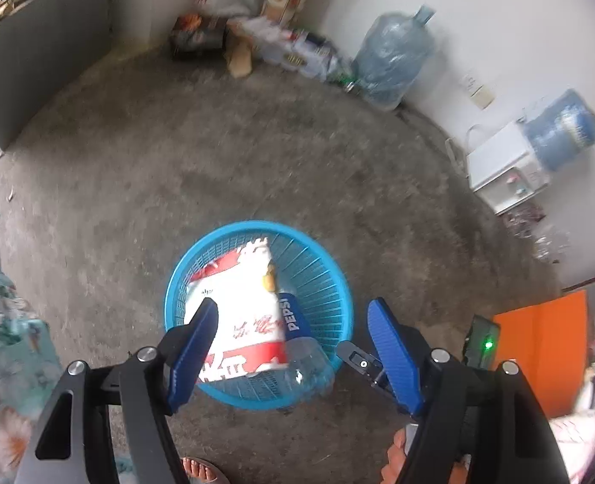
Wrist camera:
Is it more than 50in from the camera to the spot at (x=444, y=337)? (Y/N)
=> N
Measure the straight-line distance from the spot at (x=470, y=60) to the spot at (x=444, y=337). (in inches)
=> 42.9in
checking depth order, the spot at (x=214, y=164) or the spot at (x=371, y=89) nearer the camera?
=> The spot at (x=214, y=164)
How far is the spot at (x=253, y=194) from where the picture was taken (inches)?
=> 24.3in
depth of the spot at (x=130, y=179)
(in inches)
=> 20.5in
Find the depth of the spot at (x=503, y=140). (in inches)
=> 33.6in
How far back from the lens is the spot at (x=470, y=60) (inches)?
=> 28.5in
